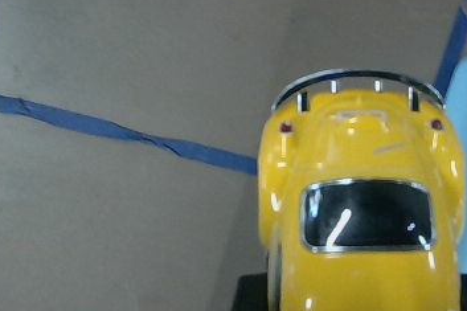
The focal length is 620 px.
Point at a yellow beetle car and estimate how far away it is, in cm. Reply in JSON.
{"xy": [364, 164], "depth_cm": 12.7}
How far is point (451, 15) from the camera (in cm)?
32.4
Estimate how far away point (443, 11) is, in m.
0.324
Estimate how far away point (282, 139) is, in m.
0.140
